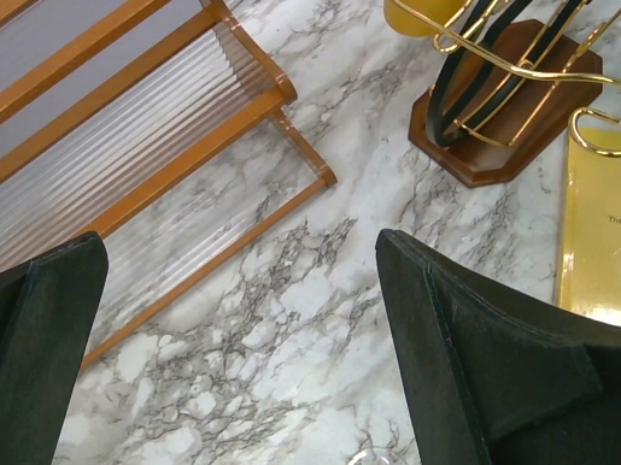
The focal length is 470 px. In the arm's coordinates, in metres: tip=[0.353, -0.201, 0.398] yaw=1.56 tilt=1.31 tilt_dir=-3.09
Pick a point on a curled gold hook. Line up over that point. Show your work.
Curled gold hook: pixel (542, 76)
Spot straight below the gripper: (336, 350)
Offset right in the picture: about 0.152 m
Offset up in the picture: about 0.128 m
Picture right, in the arm's axes = (cos(yaw), sin(yaw)) = (cos(1.56), sin(1.56)) = (0.011, 1.000)
Picture up, in the arm's axes = (-sin(yaw), cos(yaw)) = (-1.000, 0.011)
Move = offset right * picture right + offset up * picture up = 0.152 * (0.011, 1.000) + 0.128 * (-1.000, 0.011) = (-0.126, 0.153) m
Target = tip + move = (0.353, -0.201) + (-0.126, 0.153) = (0.227, -0.048) m
Distance to move = sqrt((-0.126)^2 + 0.153^2) = 0.198 m
Lined up to begin with (within 0.02 m)? 0.198 >= 0.02, so no
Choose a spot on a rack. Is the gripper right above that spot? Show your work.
Rack: pixel (112, 86)
Spot straight below the gripper: (336, 350)
Offset right in the picture: about -0.195 m
Offset up in the picture: about 0.244 m
Picture right, in the arm's axes = (cos(yaw), sin(yaw)) = (cos(1.56), sin(1.56)) = (0.011, 1.000)
Picture up, in the arm's axes = (-sin(yaw), cos(yaw)) = (-1.000, 0.011)
Move = offset right * picture right + offset up * picture up = -0.195 * (0.011, 1.000) + 0.244 * (-1.000, 0.011) = (-0.246, -0.192) m
Target = tip + move = (0.353, -0.201) + (-0.246, -0.192) = (0.107, -0.393) m
Distance to move = sqrt((-0.246)^2 + (-0.192)^2) = 0.312 m
Lined up (within 0.02 m)? 0.312 >= 0.02, so no
